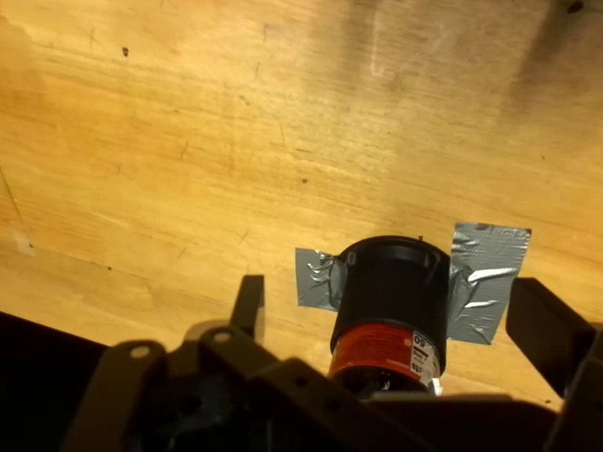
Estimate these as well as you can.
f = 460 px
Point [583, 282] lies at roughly 321 mm from the camera.
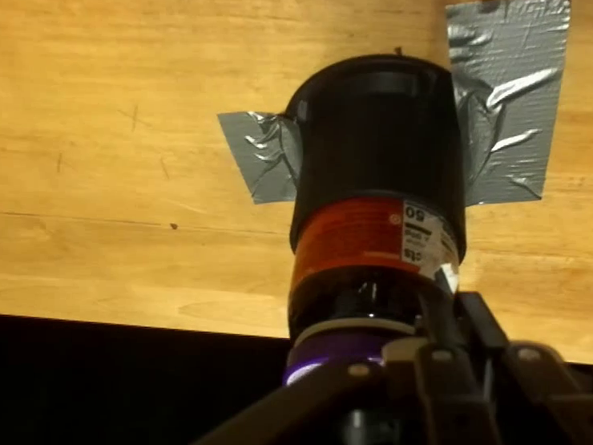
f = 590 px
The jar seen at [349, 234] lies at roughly 228 mm from the camera.
